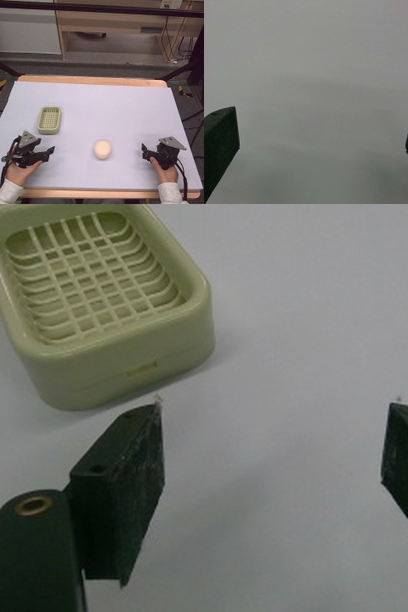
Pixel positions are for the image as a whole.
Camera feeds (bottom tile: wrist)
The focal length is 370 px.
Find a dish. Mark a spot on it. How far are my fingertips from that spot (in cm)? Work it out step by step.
Where the fingertips would meet: at (266, 432), depth ~ 11.4 cm
Dish: at (95, 298), depth ~ 17.8 cm
Ahead = object depth - fingertip depth = 17.8 - 11.4 = 6.4 cm
Right of the fingertips ~ -7.7 cm
Down from the fingertips ~ -6.1 cm
Distance = sqrt(ahead**2 + right**2 + down**2) = sqrt(6.4**2 + (-7.7)**2 + (-6.1)**2) = 11.7 cm
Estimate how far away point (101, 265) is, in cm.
19.5
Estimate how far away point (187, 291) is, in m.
0.169
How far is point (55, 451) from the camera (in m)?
0.149
